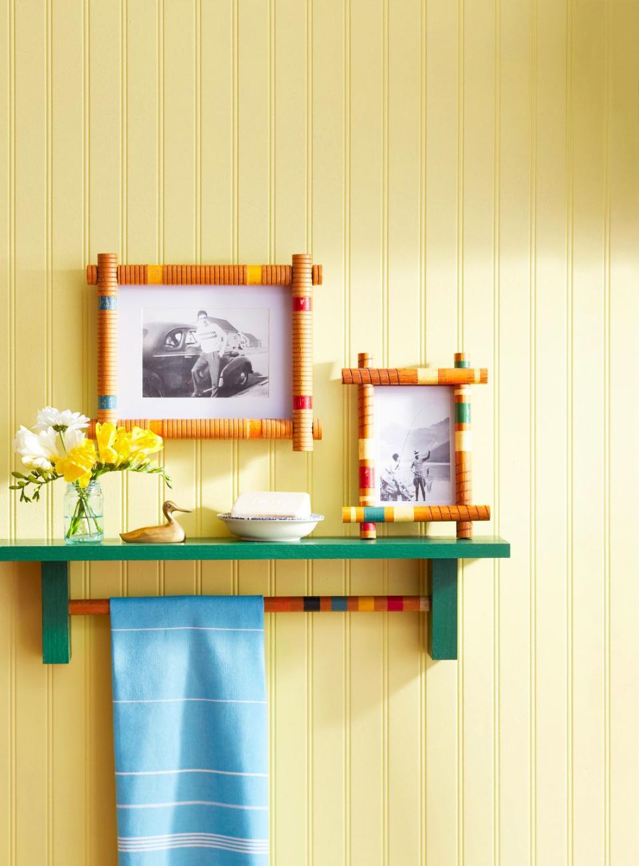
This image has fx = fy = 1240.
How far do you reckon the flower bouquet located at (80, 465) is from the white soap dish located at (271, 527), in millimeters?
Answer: Roughly 259 mm.
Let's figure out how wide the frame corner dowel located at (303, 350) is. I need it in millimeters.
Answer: Roughly 26 mm.
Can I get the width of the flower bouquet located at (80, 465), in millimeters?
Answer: Roughly 198 mm.
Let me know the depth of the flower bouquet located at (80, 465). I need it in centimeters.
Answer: Roughly 159.3 cm.
